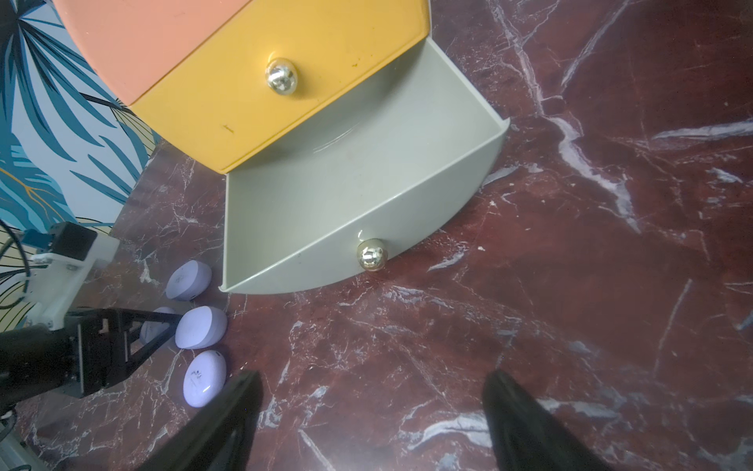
### hand lined up w/ the yellow drawer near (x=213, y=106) to within 2 inches? (Y/N)
N

### Find the distance between the yellow drawer and the camera.
about 8.1 inches

